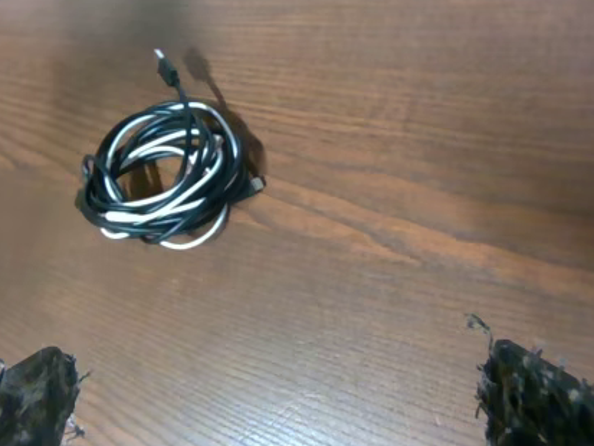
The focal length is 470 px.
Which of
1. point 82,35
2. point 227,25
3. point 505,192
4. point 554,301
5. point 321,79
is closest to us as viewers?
point 554,301

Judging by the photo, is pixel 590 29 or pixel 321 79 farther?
pixel 321 79

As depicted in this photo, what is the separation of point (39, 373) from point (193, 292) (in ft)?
0.777

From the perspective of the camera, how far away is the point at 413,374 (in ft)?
0.870

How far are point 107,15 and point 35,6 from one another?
115mm

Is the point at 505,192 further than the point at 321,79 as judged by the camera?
No

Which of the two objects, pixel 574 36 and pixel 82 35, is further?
pixel 82 35

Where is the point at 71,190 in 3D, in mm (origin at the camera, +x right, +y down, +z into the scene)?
(-196, -28, 391)

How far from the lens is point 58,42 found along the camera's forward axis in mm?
456

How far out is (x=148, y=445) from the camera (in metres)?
0.304

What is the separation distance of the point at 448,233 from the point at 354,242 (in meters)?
0.056

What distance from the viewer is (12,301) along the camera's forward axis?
379mm

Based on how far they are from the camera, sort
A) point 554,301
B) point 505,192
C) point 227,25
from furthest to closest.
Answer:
point 227,25
point 505,192
point 554,301

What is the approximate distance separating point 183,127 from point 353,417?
0.749ft

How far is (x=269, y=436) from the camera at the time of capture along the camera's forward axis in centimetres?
28.1

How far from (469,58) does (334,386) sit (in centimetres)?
22.3

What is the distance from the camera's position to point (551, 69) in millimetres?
288

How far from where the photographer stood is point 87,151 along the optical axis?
399 millimetres

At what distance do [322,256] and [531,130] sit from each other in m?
0.144

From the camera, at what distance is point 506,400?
0.093 m

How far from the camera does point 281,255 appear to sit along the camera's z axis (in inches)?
12.25

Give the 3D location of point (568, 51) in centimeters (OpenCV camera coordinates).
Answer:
(16.2, -10.3, 28.8)

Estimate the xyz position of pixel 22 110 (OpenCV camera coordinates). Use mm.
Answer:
(-273, -112, 445)
